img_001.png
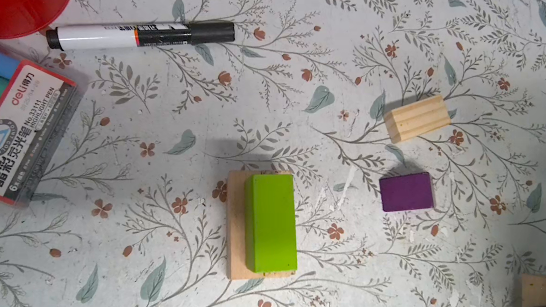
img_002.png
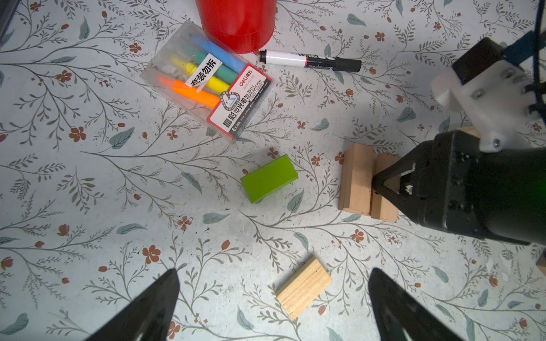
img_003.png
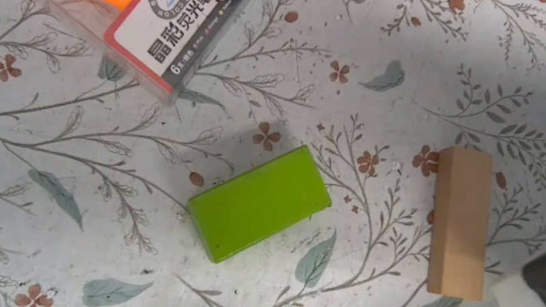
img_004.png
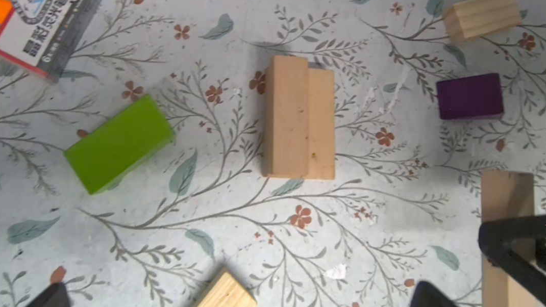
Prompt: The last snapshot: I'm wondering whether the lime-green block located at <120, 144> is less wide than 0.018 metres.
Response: no

